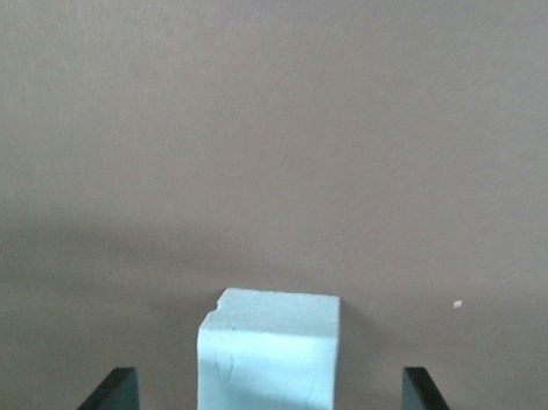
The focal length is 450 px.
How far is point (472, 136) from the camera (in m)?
0.218
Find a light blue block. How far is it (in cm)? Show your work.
Position in the image: (268, 344)
Endpoints: (199, 379), (334, 387)
Apparent size = √((334 - 199)² + (387 - 379)²) = 135 px
Actual size ≈ 5.2 cm
Distance = focal length · actual size / apparent size = 450 · 5.2 / 135 = 17.3 cm
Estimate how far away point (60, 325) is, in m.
0.249
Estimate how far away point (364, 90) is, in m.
0.219
